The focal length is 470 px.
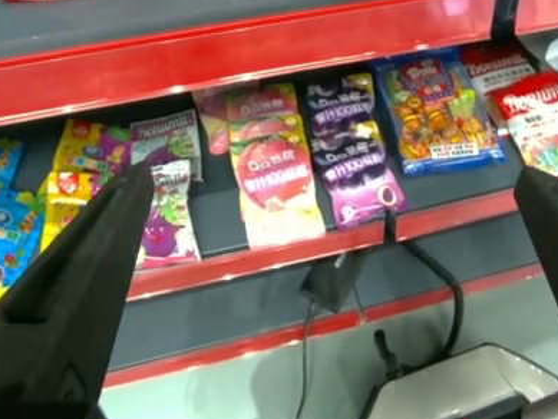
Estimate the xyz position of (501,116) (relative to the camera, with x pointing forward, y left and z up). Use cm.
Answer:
(72.6, -35.6, 14.8)

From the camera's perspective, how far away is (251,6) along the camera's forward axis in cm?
30.6

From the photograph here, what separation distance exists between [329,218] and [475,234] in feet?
1.906

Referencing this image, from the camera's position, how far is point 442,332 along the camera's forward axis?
107.9 cm

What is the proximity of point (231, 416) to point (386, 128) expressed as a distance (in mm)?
695

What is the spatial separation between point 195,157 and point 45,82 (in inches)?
15.81

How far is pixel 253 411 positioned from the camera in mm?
1016

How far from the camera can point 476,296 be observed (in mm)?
1137

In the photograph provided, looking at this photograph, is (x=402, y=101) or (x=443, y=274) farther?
(x=443, y=274)

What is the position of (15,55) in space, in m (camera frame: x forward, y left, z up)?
(0.305, 0.169, 0.099)

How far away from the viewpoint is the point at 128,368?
0.993m

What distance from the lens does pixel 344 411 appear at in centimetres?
101.1

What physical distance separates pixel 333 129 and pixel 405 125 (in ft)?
0.364

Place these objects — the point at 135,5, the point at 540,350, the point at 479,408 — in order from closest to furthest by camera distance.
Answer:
the point at 135,5 < the point at 479,408 < the point at 540,350

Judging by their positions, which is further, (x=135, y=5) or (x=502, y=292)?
(x=502, y=292)

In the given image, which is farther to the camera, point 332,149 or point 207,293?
point 207,293

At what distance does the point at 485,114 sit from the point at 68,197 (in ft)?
2.132

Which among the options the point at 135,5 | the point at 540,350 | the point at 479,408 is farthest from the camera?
the point at 540,350

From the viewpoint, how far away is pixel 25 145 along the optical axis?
0.744 m

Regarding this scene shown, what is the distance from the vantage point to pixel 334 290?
100.8 cm

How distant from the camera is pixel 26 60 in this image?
307 millimetres

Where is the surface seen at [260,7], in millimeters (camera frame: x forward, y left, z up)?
(306, 12, 133)

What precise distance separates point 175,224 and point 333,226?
0.223m
